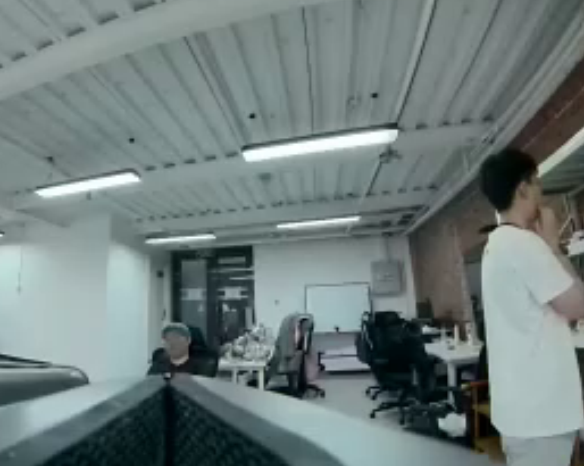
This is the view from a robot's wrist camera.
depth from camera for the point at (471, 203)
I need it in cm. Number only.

403.0

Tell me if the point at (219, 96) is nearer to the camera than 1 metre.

no

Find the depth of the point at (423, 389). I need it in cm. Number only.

333.1

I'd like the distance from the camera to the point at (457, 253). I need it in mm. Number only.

4519

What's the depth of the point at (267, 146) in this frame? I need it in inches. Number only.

103.2

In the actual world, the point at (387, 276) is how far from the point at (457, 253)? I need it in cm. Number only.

136.9

